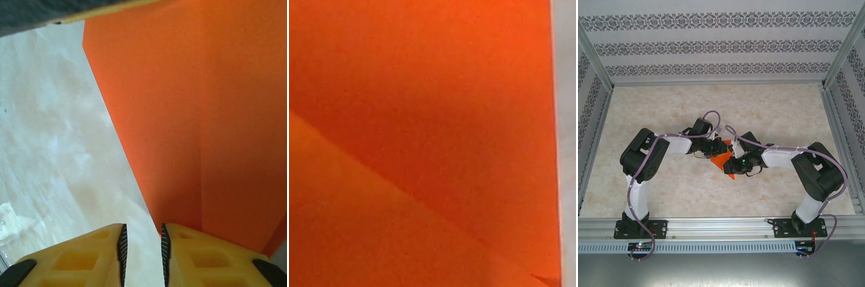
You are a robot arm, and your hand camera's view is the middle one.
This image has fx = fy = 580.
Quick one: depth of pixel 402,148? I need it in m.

Pixel 402,148 sits about 0.076 m away.

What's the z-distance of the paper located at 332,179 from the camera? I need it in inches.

About 2.7 in.

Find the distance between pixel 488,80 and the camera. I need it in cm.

About 8.3 cm.

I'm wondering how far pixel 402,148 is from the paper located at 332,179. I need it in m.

It comes to 0.011 m.

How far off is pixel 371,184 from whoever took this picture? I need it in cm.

Somewhere near 7.3 cm.

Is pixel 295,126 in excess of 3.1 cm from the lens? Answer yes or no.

Yes

